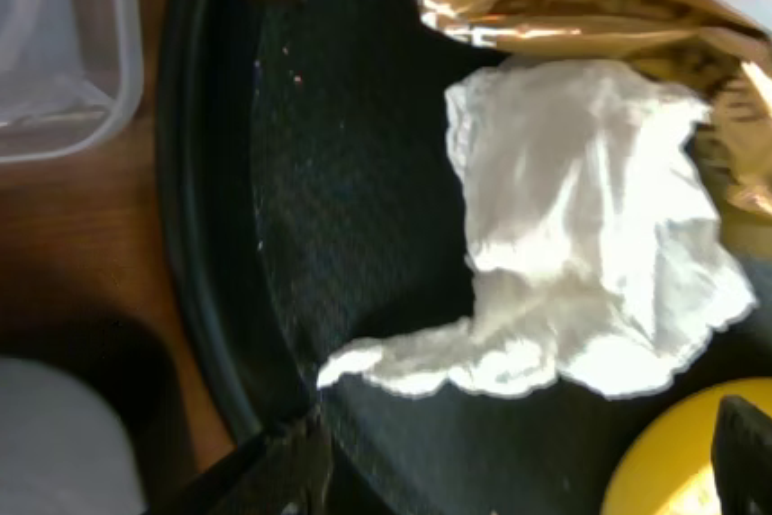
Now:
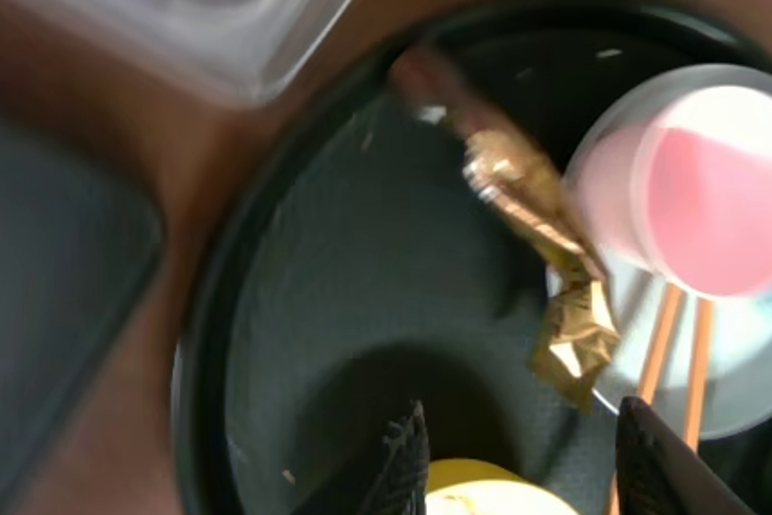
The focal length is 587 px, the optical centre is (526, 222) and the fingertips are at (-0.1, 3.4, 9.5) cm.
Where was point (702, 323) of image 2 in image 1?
out of view
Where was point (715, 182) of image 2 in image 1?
out of view
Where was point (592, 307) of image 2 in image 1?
[765, 103]
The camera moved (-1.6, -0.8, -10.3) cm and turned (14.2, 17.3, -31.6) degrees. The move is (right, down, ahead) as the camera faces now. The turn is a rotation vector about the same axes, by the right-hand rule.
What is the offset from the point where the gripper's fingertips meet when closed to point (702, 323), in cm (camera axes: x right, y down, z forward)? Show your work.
Match in image 1: out of view, so can't triangulate
Depth by eye ~ 29.7 cm
Right of the camera = (x - centre x) * depth / focal length = (702 - 526) * 29.7 / 587 = 8.9 cm
Down from the camera = (y - centre y) * depth / focal length = (323 - 222) * 29.7 / 587 = 5.1 cm
Offset = (right, down, depth) - fingertips = (8.9, 5.1, 29.7) - (-0.1, 3.4, 9.5) = (9.0, 1.7, 20.2) cm
Between the fingers? no
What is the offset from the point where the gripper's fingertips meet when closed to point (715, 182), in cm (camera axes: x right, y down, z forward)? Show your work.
Match in image 1: out of view, so can't triangulate
Depth by eye ~ 24.3 cm
Right of the camera = (x - centre x) * depth / focal length = (715 - 526) * 24.3 / 587 = 7.8 cm
Down from the camera = (y - centre y) * depth / focal length = (182 - 222) * 24.3 / 587 = -1.7 cm
Offset = (right, down, depth) - fingertips = (7.8, -1.7, 24.3) - (-0.1, 3.4, 9.5) = (7.9, -5.1, 14.8) cm
Between the fingers? no
